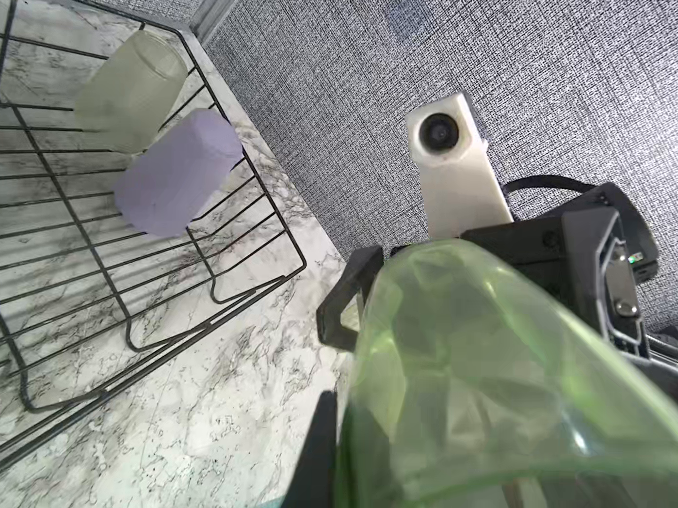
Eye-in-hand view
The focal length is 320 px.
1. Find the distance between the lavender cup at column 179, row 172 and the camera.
Depth: 32cm.
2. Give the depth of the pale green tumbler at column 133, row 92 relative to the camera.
34cm or so.
